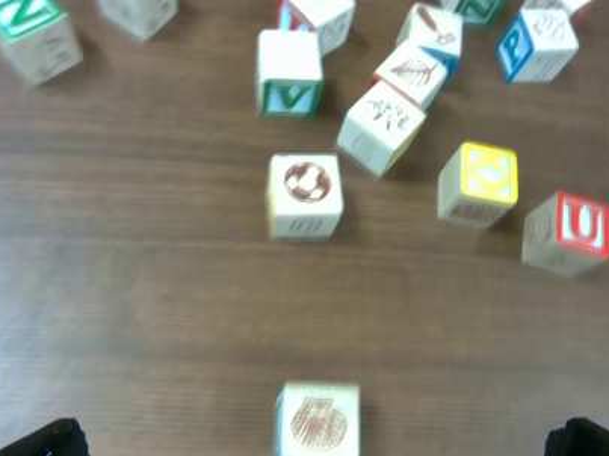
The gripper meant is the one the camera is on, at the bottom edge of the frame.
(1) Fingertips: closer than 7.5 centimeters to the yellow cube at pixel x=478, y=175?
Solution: Nope
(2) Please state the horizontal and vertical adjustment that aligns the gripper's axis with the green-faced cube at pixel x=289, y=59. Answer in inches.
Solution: The sideways and vertical offset from the gripper's axis to the green-faced cube at pixel x=289, y=59 is 0.7 inches to the left and 2.4 inches up.
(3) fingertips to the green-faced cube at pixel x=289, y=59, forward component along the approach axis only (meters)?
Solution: For the fingertips to be even with the green-faced cube at pixel x=289, y=59, the arm must advance 0.193 meters.
